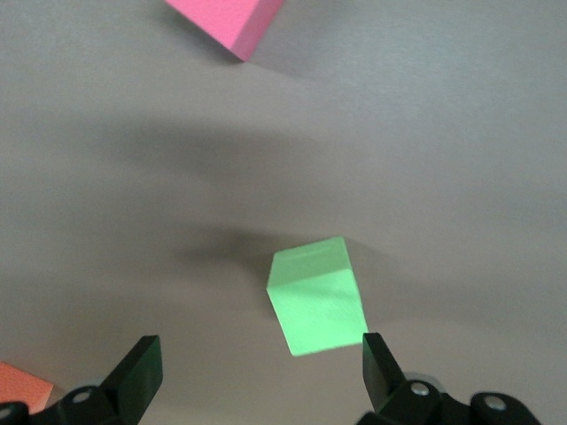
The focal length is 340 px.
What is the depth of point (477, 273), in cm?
28.3
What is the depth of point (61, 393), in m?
0.36
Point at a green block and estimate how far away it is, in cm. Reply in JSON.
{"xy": [317, 297], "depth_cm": 22.4}
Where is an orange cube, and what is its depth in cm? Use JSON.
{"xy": [18, 385], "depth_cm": 34.2}
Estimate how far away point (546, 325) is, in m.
0.29
